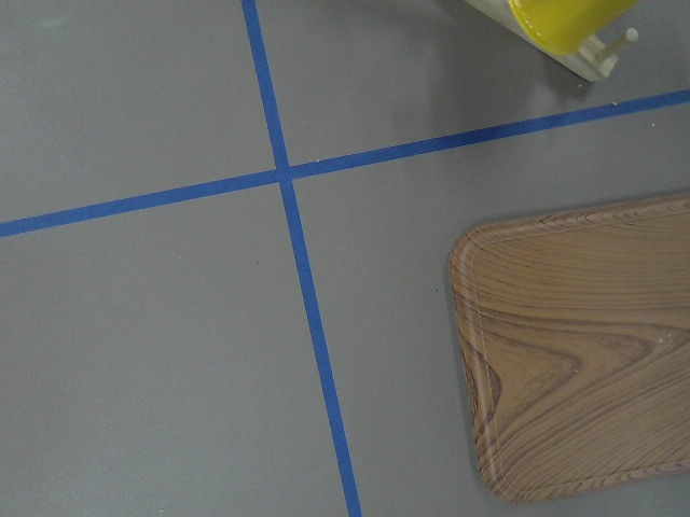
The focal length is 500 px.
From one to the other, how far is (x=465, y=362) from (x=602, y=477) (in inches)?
5.50

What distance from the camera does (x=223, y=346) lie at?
0.382 m

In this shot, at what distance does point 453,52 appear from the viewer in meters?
0.387

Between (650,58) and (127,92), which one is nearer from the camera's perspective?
(127,92)

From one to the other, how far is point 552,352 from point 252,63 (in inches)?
12.50

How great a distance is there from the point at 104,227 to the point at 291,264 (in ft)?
0.468

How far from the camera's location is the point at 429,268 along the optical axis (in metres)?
0.390

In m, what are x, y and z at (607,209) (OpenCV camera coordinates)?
(0.201, -0.039, 0.384)

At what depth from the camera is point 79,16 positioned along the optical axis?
37.0 cm

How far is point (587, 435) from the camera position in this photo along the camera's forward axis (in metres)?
0.387

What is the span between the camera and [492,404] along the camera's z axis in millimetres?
383

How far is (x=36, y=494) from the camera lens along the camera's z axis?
37.7 cm

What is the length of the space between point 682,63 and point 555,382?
276mm

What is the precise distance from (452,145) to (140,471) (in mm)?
346

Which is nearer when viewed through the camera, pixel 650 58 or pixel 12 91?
pixel 12 91

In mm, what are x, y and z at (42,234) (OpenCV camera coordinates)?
(-225, -20, 372)

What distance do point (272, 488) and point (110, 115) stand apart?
30.9cm

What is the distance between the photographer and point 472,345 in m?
0.382

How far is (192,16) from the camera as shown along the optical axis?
1.230 feet

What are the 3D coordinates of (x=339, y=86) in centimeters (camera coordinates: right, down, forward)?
(-0.5, -13.3, 38.2)
